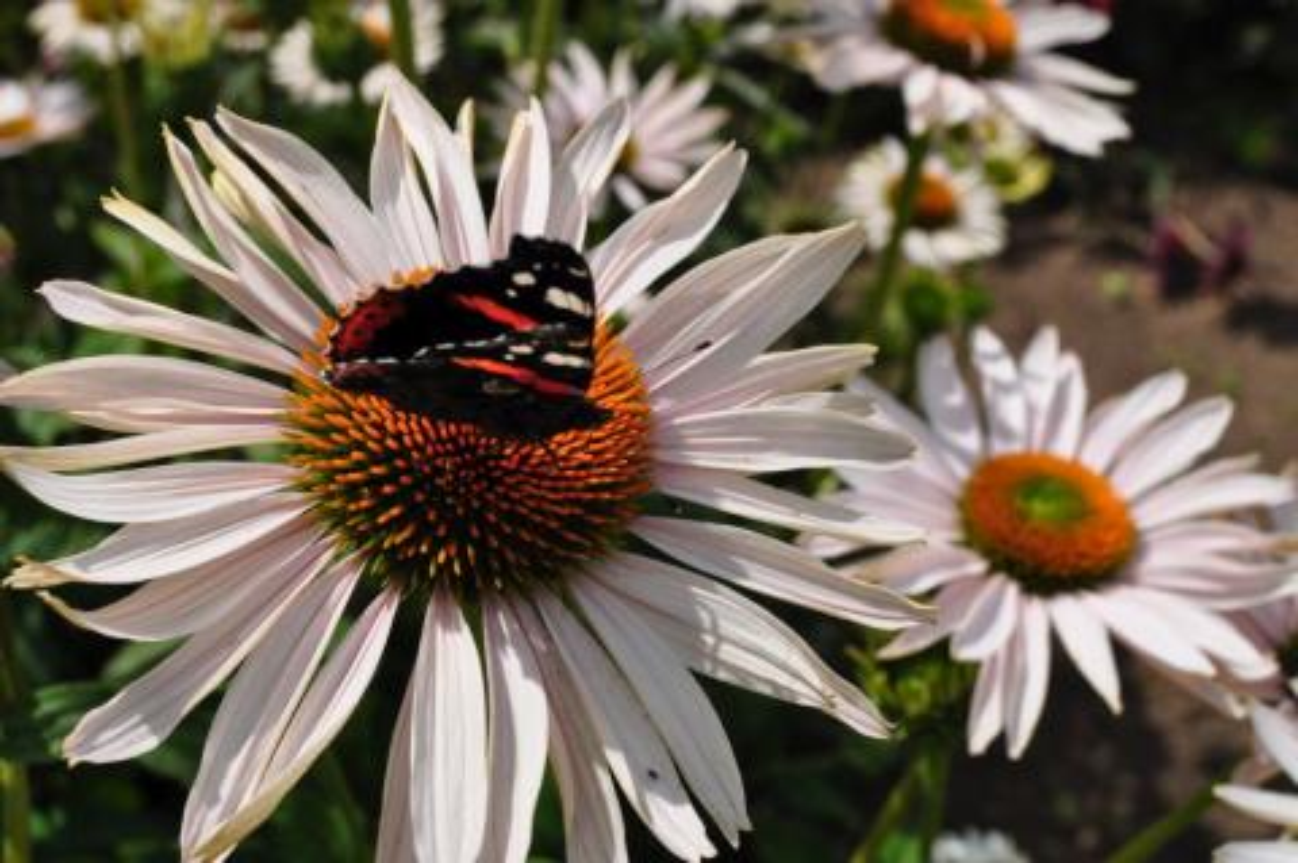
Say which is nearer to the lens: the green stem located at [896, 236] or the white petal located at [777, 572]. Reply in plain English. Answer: The white petal is closer.
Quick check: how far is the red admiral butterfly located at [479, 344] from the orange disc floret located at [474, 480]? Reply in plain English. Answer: Looks like 2.9 cm.
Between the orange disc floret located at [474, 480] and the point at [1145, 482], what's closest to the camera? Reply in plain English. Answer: The orange disc floret located at [474, 480], by the look of it.
